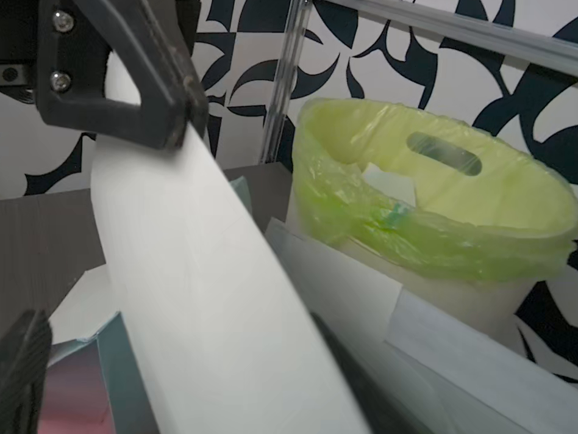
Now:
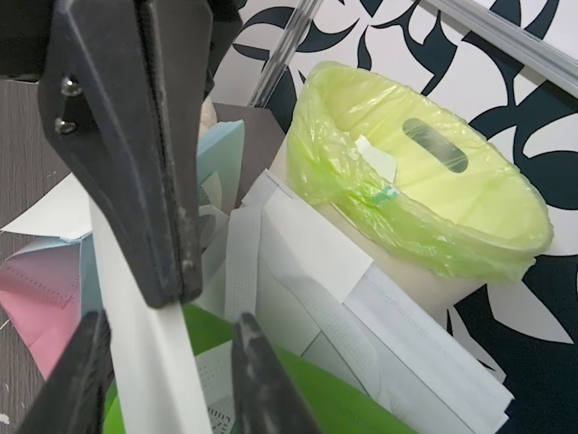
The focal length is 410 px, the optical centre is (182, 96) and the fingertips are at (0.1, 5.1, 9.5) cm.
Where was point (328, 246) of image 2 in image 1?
[355, 283]
